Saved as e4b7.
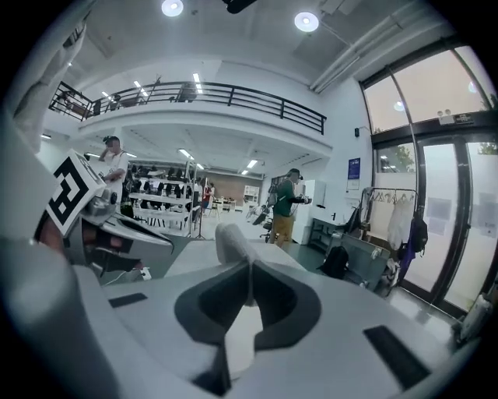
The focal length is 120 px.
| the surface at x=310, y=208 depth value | 2.75 metres |
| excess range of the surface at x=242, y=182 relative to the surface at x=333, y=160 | 2.68 metres |
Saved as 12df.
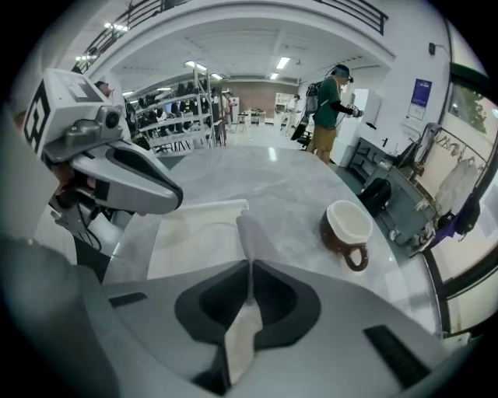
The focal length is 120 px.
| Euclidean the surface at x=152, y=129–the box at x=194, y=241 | 3.61 metres |
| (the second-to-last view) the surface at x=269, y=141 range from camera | 2.57 metres |
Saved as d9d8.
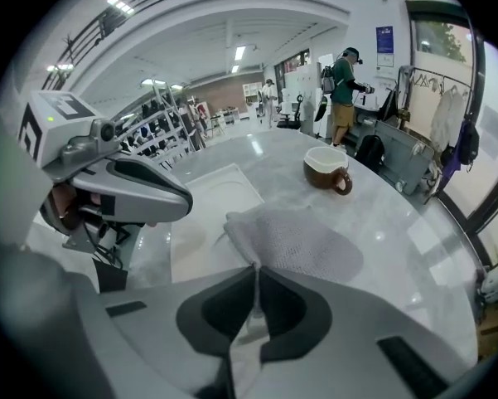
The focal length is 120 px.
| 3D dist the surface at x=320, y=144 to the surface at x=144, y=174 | 0.54 metres |
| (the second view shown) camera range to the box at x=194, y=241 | 0.14 metres |
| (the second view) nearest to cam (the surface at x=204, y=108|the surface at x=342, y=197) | The surface at x=342, y=197 |
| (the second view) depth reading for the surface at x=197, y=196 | 0.30 metres |
